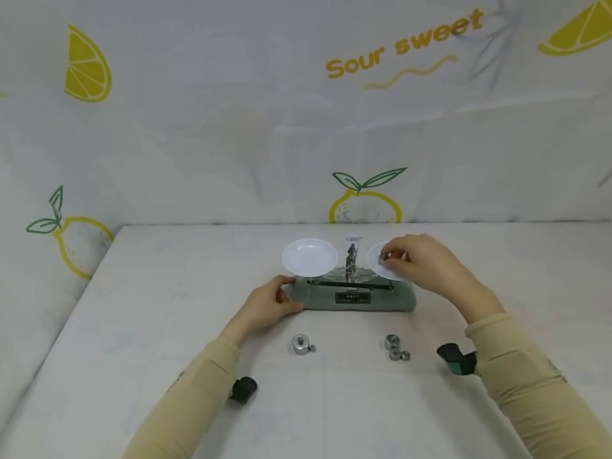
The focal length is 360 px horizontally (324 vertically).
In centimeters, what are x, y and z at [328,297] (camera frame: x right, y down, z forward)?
(3.3, 12.0, 56.9)

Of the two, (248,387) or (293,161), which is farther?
(293,161)

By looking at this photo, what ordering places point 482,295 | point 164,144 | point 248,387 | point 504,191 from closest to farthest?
1. point 482,295
2. point 248,387
3. point 164,144
4. point 504,191

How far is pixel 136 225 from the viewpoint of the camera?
0.750 meters

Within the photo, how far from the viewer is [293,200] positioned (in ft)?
2.166

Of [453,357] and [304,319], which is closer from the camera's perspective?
[453,357]

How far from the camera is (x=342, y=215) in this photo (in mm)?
704

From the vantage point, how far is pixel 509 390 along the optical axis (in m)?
0.376

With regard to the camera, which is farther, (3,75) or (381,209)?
(381,209)

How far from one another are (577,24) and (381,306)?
443 mm

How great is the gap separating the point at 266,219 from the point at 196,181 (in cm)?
16.8

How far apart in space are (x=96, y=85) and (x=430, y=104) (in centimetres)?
44.8

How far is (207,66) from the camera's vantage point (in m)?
0.460

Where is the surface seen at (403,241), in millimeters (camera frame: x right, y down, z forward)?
(125, 18, 487)

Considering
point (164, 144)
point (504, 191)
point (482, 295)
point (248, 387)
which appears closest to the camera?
point (482, 295)

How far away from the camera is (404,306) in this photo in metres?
0.567

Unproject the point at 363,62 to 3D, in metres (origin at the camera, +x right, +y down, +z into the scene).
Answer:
(0.067, -0.218, 0.436)

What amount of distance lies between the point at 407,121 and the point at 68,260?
62.9 cm

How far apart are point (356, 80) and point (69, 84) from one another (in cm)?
39.0

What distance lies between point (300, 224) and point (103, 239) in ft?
1.388

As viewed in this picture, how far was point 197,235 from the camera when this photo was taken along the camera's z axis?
0.731 metres

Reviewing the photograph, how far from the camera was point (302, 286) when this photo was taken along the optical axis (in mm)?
591

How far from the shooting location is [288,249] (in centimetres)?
54.5
